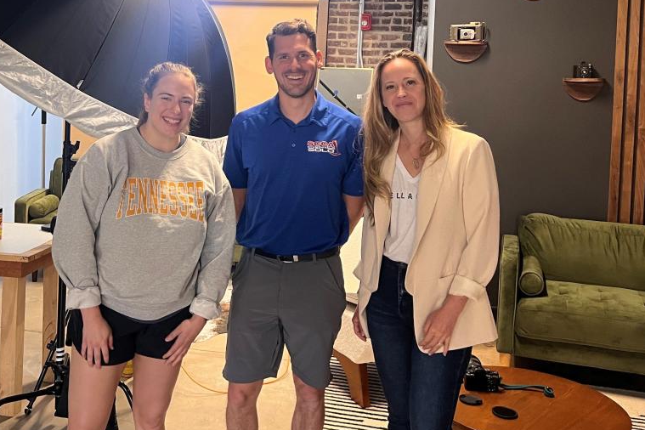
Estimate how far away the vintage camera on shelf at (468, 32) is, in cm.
498.4
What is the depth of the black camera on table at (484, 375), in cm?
302.0
